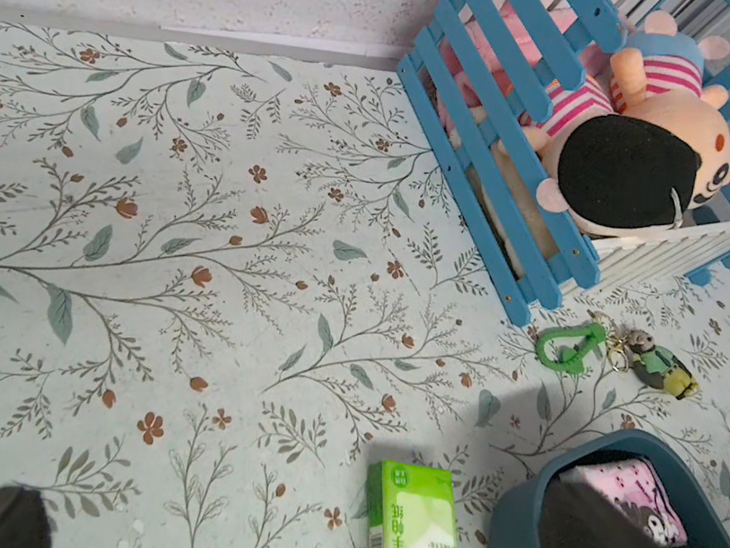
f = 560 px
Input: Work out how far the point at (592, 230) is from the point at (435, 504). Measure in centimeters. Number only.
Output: 24.1
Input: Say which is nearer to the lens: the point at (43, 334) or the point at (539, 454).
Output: point at (43, 334)
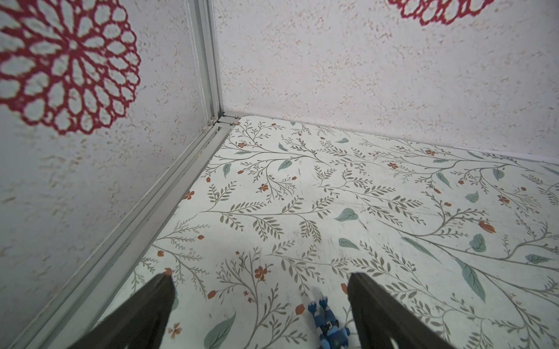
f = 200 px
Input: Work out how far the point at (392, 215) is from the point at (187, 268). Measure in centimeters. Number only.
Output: 26.0
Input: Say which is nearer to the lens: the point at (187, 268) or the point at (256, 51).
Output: point at (187, 268)
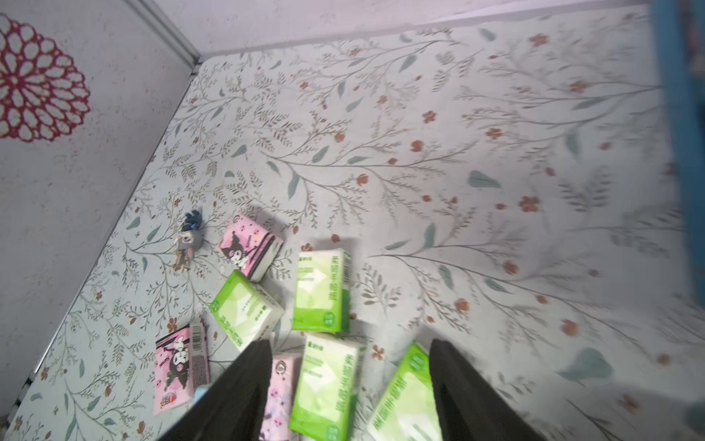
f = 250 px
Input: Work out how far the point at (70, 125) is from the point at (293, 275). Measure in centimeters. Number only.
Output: 51.0
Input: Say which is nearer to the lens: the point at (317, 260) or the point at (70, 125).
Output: point at (317, 260)
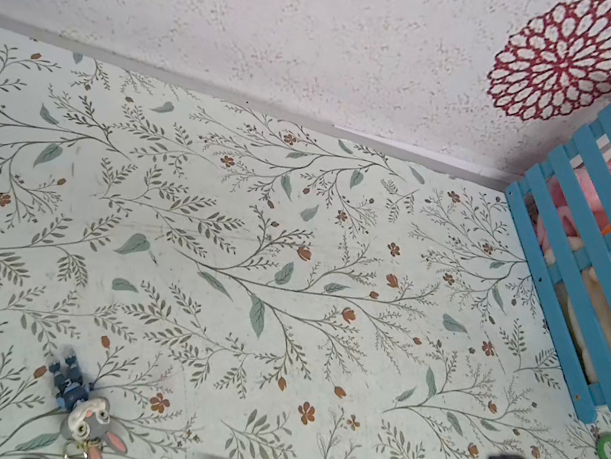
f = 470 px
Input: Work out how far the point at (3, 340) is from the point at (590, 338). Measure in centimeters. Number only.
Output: 58.5
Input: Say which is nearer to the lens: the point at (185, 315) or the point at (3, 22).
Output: point at (185, 315)
